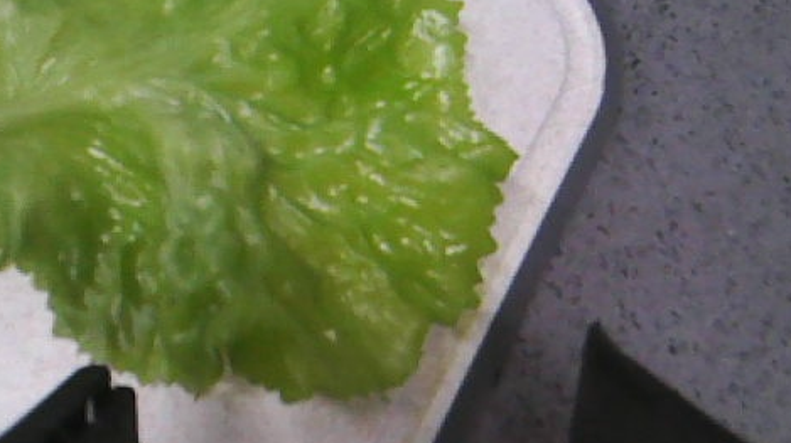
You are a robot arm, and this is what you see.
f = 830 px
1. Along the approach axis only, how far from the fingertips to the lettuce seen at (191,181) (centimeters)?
4.5
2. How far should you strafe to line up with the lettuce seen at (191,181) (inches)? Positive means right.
-1.2
